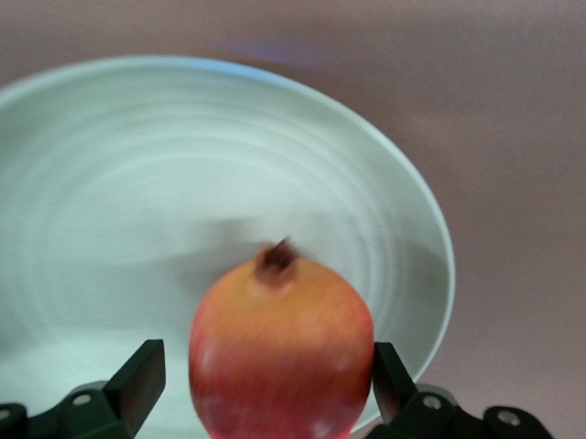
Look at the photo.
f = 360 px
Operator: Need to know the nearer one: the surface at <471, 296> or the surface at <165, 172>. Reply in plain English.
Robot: Pretty sure it's the surface at <165, 172>.
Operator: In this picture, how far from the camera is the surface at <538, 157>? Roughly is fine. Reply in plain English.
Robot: Somewhere near 16 cm.
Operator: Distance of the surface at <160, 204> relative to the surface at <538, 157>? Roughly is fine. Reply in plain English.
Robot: Estimated: 17 cm.
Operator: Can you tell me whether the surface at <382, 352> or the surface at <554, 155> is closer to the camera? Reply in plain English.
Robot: I'd say the surface at <382, 352>.
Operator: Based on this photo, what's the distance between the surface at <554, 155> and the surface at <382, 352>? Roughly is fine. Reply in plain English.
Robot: 12 cm
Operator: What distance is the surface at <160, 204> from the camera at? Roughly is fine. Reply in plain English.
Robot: About 15 cm from the camera.
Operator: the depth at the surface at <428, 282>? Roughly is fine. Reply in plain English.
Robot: Close to 16 cm.
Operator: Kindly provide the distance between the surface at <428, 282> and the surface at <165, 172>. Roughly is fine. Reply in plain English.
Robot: It's about 12 cm.
